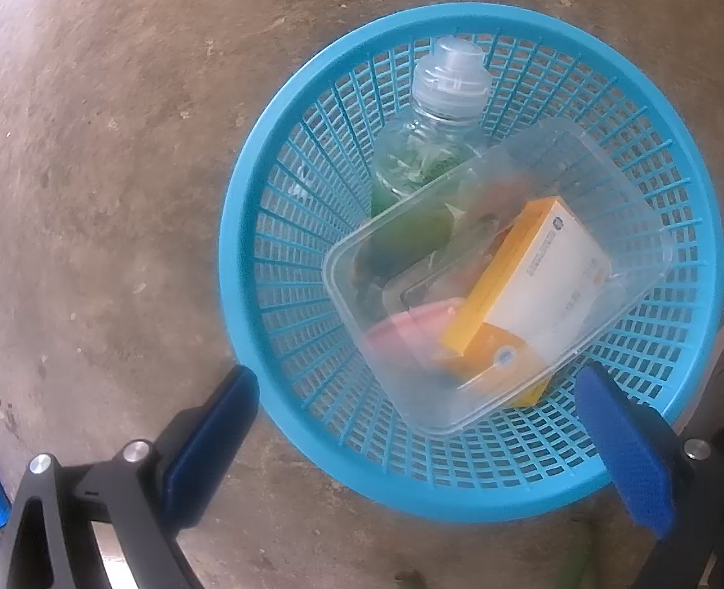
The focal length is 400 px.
Which sits in front relative to the camera, the spot at pixel x=240, y=36 or the spot at pixel x=260, y=245? Reply in plain English. -> The spot at pixel x=260, y=245 is nearer the lens.
Tell me how far into the scene the bottle at x=439, y=134 sits, measured from the camera. Reply in plain English. -> It's roughly 7.0 in from the lens.
Find the distance between the blue basket at x=262, y=185 and the camera. Reply in plain English. -> I'd estimate 6.1 in.
Do you think the spot at pixel x=457, y=505 or the spot at pixel x=650, y=302 is closer to the camera? Reply in plain English. -> The closer one is the spot at pixel x=457, y=505.
